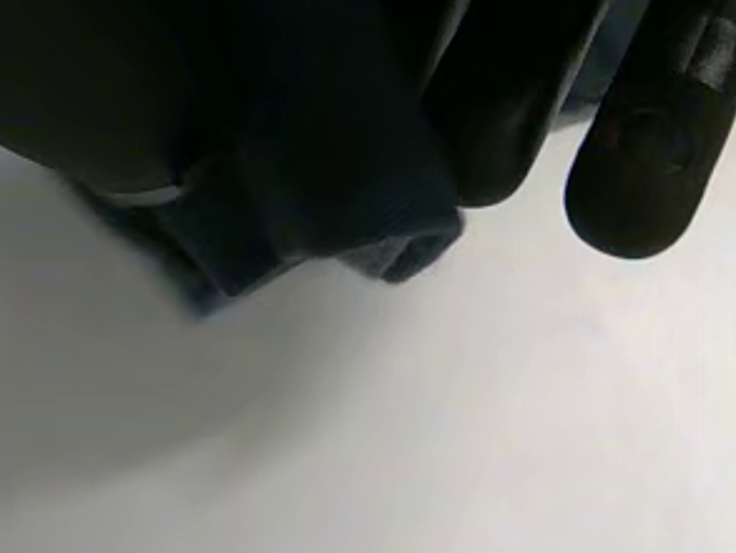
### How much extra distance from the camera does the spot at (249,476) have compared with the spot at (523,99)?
8.2 cm

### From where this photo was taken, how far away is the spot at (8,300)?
19.3 cm

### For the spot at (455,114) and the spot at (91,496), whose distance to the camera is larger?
The spot at (91,496)

